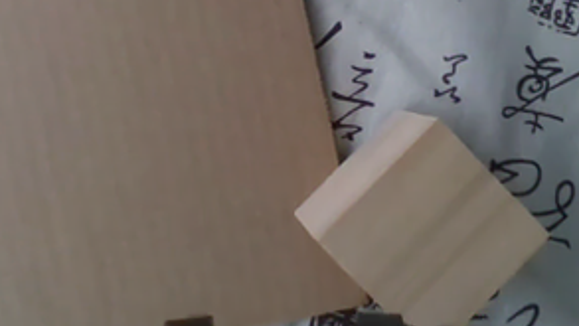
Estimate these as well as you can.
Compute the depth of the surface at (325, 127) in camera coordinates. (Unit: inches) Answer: 14.2
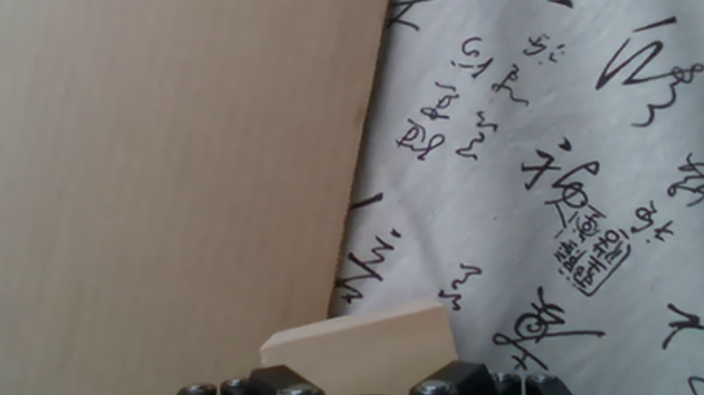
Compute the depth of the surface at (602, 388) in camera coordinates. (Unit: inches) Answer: 11.6
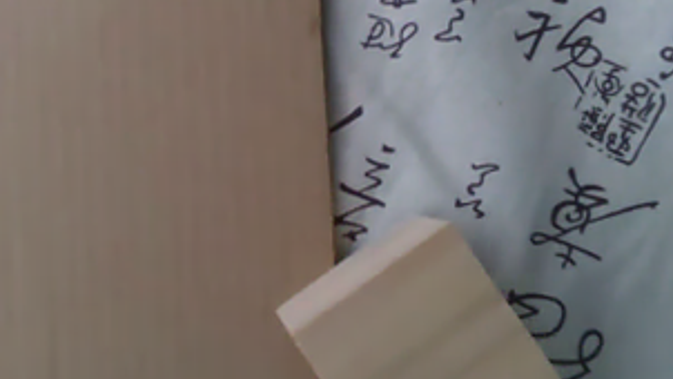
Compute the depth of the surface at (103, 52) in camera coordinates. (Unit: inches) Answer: 14.3
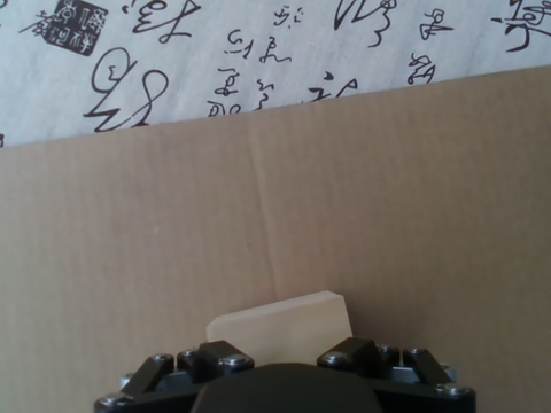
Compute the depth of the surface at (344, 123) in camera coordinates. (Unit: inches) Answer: 11.6
